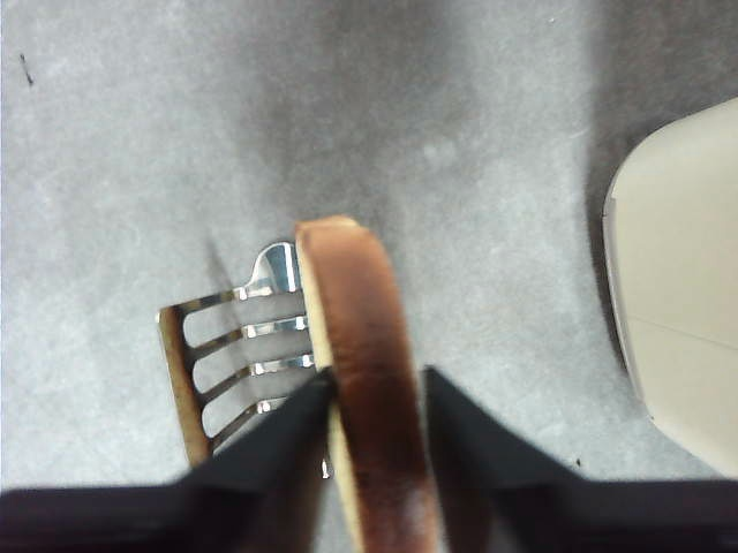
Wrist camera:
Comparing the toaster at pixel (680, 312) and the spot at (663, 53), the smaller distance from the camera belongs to the toaster at pixel (680, 312).
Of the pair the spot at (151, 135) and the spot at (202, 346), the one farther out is the spot at (151, 135).
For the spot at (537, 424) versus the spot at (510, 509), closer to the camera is the spot at (510, 509).
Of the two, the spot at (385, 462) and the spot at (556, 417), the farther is the spot at (556, 417).
